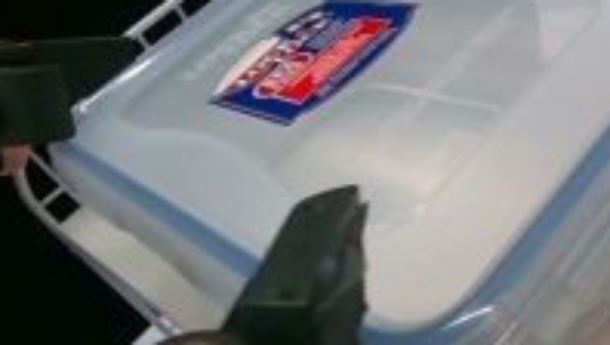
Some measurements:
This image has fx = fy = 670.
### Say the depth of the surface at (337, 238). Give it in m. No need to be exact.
about 0.09 m

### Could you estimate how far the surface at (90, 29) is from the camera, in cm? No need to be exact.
about 121 cm

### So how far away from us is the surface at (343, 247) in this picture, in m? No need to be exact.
about 0.09 m

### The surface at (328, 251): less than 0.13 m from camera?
yes

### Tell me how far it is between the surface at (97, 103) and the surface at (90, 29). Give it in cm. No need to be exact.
about 100 cm

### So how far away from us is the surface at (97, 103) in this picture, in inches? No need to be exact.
about 11 in

